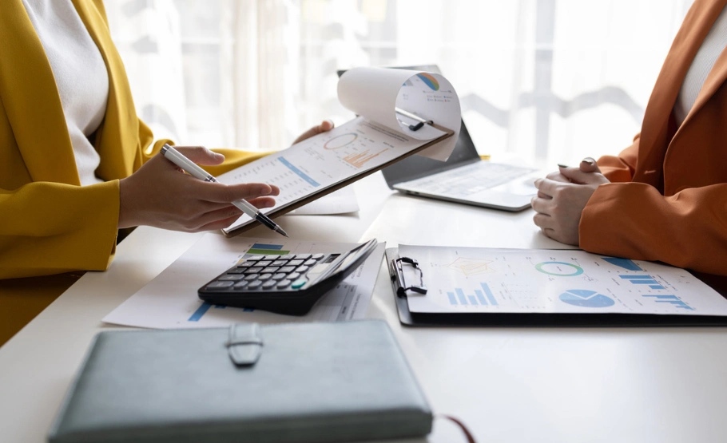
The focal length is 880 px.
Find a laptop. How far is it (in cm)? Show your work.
Position in the image: (462, 175)
Edges: (338, 74), (531, 197)
Span in the image = √((531 − 338)² + (197 − 74)²) = 229 px
True span ≈ 28.6 cm
Depth = focal length × true span ÷ span in the image = 880 × 28.6 ÷ 229 = 109.9 cm
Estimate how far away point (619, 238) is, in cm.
83.4
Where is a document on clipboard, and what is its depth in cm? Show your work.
Position in the image: (359, 140)
Edges: (224, 231), (452, 87)
Span in the image = √((452 − 224)² + (231 − 87)²) = 270 px
True span ≈ 29.7 cm
Depth = focal length × true span ÷ span in the image = 880 × 29.7 ÷ 270 = 96.8 cm
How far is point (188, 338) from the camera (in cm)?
63.2
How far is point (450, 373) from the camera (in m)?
0.647
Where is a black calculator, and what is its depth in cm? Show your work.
Position in the image: (284, 280)
Edges: (200, 298), (375, 247)
Span in the image = √((375 − 200)² + (298 − 247)²) = 182 px
True span ≈ 14.9 cm
Depth = focal length × true span ÷ span in the image = 880 × 14.9 ÷ 182 = 72.0 cm
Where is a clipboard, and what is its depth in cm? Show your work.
Position in the image: (343, 181)
Edges: (225, 235), (452, 130)
Span in the image = √((452 − 225)² + (235 − 130)²) = 250 px
True span ≈ 24.9 cm
Depth = focal length × true span ÷ span in the image = 880 × 24.9 ÷ 250 = 87.6 cm
